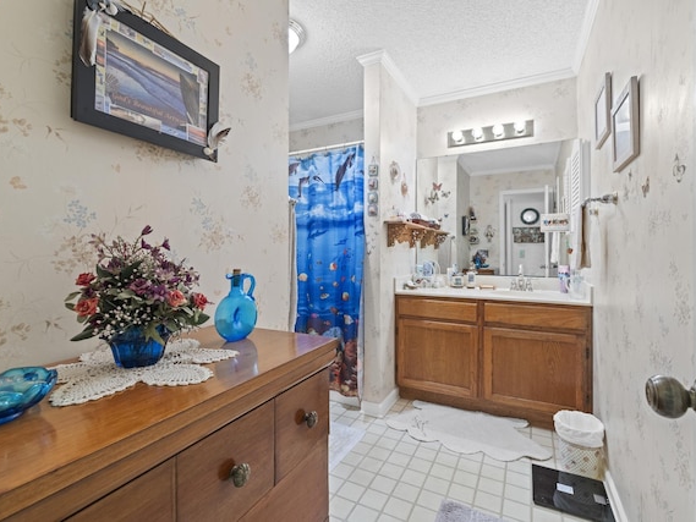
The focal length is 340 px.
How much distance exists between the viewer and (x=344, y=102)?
10.4ft

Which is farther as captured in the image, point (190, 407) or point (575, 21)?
point (575, 21)

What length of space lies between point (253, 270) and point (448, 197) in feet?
7.80

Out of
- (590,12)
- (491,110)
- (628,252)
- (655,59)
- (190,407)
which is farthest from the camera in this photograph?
(491,110)

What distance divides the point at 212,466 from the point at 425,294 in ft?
7.21

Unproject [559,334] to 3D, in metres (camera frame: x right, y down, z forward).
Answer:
(1.37, 0.48, 2.24)

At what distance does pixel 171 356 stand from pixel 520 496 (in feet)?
5.84

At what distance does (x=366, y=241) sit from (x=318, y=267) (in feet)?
1.48

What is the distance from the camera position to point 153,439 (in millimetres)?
496

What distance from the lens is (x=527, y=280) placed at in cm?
287

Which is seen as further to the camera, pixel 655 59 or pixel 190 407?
pixel 655 59

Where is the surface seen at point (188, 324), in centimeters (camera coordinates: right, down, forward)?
(-34, 14, 74)

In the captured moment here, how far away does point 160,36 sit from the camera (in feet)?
3.08

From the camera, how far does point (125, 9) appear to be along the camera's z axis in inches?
34.0

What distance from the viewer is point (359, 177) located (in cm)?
256

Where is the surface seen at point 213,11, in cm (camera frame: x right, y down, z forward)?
(-44, -82, 113)

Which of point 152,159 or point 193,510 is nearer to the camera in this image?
point 193,510

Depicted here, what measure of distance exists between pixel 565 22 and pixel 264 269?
7.68ft

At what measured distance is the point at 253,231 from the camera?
1291 mm

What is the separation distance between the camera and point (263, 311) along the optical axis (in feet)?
4.39

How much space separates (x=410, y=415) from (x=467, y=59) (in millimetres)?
2594

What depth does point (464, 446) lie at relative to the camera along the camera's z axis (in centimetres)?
208

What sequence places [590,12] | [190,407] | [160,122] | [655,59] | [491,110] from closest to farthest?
[190,407]
[160,122]
[655,59]
[590,12]
[491,110]
